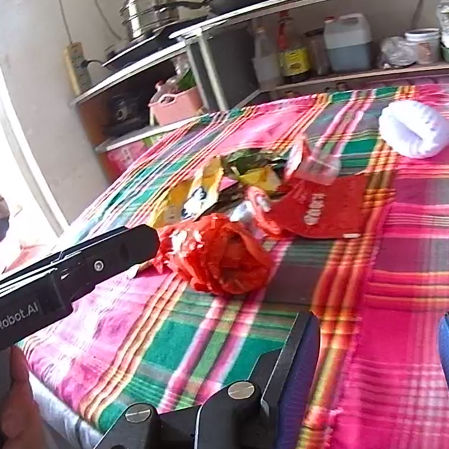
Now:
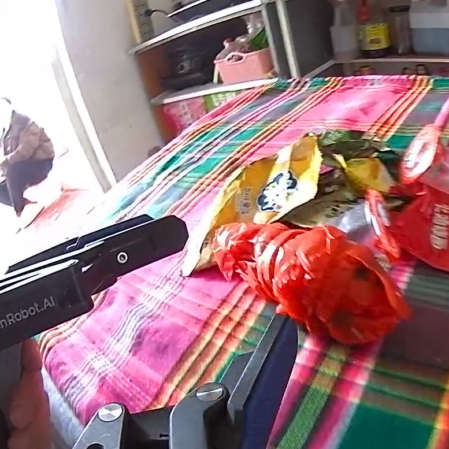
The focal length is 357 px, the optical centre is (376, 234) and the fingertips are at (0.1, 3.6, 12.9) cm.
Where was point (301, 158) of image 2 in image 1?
[210, 175]
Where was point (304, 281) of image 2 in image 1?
[198, 250]
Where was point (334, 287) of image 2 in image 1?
[217, 250]
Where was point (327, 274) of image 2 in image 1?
[212, 242]
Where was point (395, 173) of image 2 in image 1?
[282, 175]
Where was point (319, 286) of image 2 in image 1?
[207, 251]
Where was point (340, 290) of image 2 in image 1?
[221, 252]
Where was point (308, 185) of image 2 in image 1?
[213, 194]
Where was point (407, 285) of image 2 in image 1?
[286, 253]
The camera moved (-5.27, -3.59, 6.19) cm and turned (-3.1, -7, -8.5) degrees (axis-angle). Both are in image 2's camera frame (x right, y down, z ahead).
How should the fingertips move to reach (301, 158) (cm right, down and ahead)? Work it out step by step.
Match in image 1: (210, 175)
Lens distortion: too large to triangulate
Depth by eye ≈ 26.8 cm
Right of the camera ≈ -5.8 cm
Down from the camera ≈ -5.9 cm
From the fingertips = (right, down, depth) - fingertips = (-5.8, -5.9, 26.8) - (0.1, 3.6, 12.9) = (-5.9, -9.5, 13.9) cm
If I closed now, would that point be between the fingertips? no
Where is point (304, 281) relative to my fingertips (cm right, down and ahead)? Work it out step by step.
Match in image 1: (198, 250)
Lens distortion: noticeable, but triangulation still works here
Corrected for the turn = (198, 250) rotated by (3.1, 7, 8.5) degrees = (250, 208)
Disparity in y = 208 - 281 = -73 px
Pixels from centre = 208 - 234 = -26 px
Depth = (focal length * move down - pixels from centre * move ahead) / disparity = (357 * (-3.59) - (-26) * 6.19) / (-73) = (-1281.63 - (-160.94)) / (-73) = -1120.69 / (-73) = 15.4 cm
Right of the camera = (x - centre x) * depth / focal length = (304 - 376) * 15.4 / 357 = -3.1 cm
Down from the camera = (y - centre y) * depth / focal length = (281 - 234) * 15.4 / 357 = 2.0 cm
From the fingertips = (right, down, depth) - fingertips = (-3.1, 2.0, 15.4) - (0.1, 3.6, 12.9) = (-3.2, -1.6, 2.5) cm
If I closed now, would that point be between the fingertips? no
